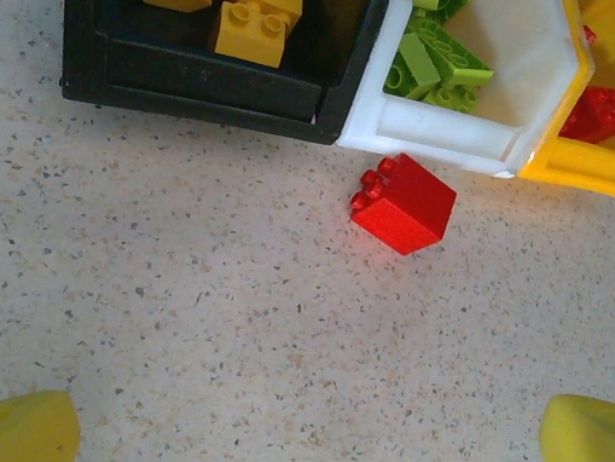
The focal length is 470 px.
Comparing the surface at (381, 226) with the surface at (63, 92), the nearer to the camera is the surface at (63, 92).
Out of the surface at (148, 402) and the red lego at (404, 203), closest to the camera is the surface at (148, 402).
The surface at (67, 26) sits 165 mm from the camera.
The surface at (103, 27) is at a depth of 170 mm.
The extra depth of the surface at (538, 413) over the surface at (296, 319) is 49 mm.
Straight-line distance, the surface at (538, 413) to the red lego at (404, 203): 153 mm.
